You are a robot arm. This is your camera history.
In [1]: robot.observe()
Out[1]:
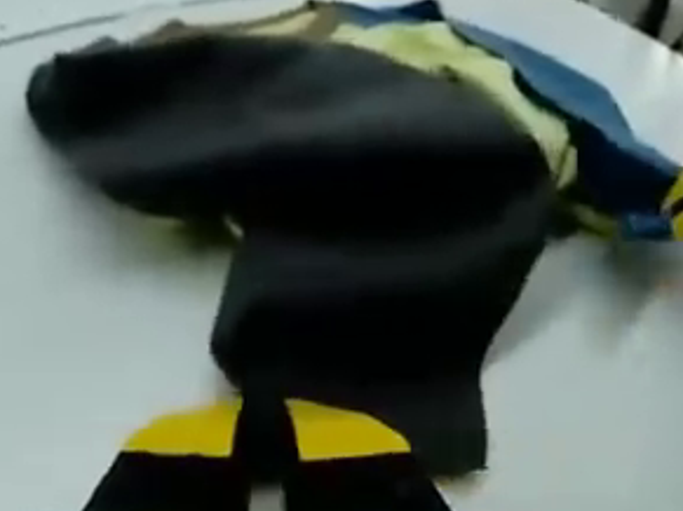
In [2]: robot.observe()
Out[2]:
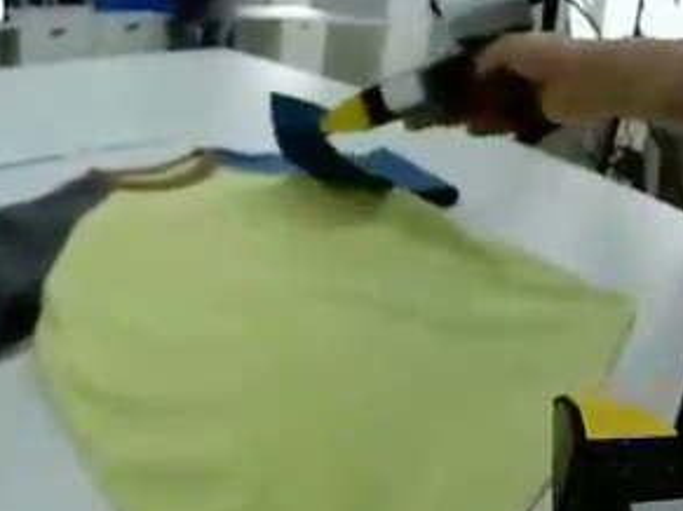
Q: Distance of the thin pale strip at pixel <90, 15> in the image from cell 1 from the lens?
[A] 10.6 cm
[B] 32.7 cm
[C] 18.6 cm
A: [B]
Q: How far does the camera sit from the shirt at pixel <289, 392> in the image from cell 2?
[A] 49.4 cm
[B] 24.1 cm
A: [B]
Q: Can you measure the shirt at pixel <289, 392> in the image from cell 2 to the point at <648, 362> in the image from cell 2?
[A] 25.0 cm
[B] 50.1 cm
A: [A]
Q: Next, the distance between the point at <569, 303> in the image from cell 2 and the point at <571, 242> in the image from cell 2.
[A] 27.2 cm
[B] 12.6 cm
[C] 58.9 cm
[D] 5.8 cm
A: [B]
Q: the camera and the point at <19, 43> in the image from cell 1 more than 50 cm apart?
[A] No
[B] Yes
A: [A]
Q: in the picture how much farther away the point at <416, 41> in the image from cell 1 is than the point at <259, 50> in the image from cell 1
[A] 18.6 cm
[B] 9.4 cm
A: [B]
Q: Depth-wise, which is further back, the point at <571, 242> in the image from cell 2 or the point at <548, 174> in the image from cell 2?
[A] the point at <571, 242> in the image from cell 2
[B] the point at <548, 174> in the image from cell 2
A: [B]
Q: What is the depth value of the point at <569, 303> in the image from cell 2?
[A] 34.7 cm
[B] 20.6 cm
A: [A]
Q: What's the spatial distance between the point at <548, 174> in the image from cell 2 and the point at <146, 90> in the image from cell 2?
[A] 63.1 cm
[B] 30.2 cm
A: [A]
